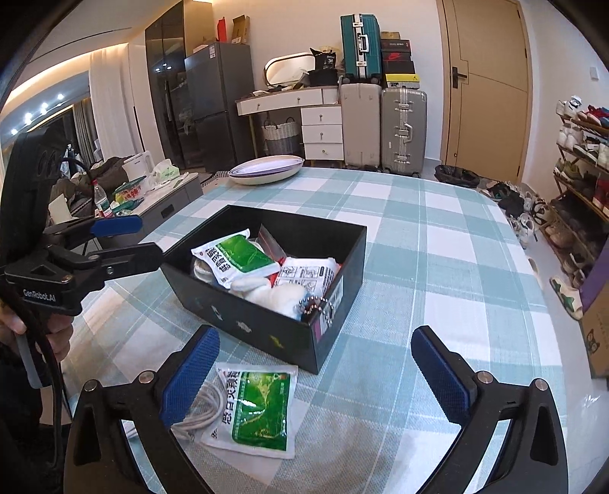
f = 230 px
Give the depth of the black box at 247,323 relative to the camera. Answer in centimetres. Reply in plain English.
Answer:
The camera is 17 cm from the black box at 247,323.
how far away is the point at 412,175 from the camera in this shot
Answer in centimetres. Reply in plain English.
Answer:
About 165 cm from the camera.
